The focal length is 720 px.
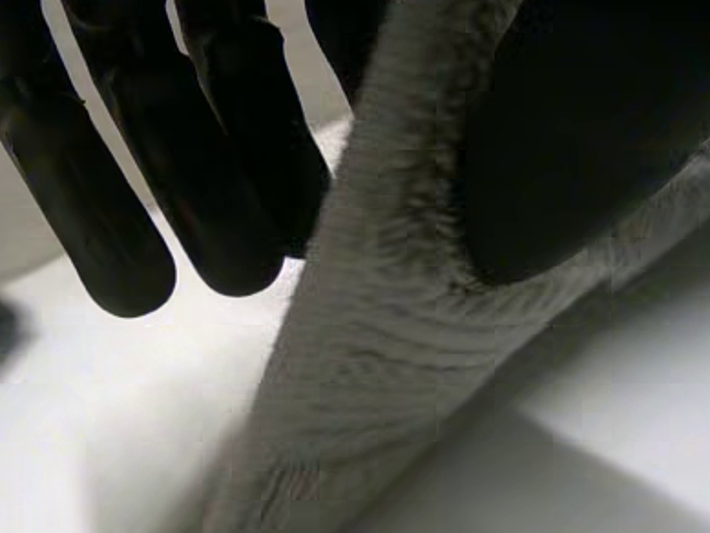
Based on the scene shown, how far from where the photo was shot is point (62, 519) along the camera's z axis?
18.4cm

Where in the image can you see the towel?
(356, 371)

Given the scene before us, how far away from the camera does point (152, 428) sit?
0.21 meters

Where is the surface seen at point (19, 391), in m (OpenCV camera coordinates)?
(-0.138, 0.051, 0.285)

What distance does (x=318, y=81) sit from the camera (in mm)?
623

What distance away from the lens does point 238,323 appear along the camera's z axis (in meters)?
0.26

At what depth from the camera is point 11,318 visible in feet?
1.08

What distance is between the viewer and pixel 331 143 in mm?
577

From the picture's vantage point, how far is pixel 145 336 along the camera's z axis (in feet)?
0.94

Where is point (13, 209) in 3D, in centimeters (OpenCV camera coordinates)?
(-26.1, -4.4, 53.6)

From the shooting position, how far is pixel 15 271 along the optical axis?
1.784ft
